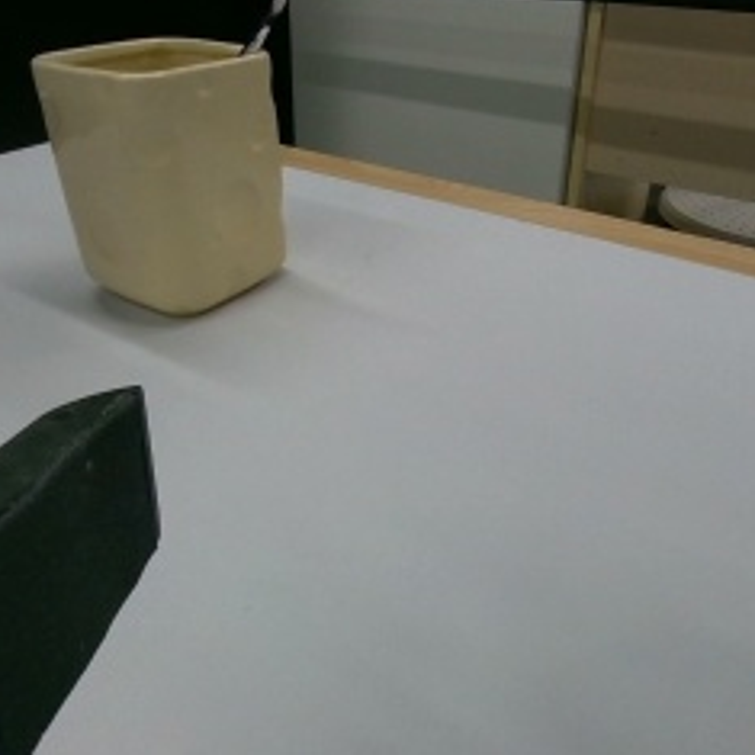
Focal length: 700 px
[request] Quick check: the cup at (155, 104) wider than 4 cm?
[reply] Yes
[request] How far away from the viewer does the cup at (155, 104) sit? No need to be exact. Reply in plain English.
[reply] That's 27 cm.
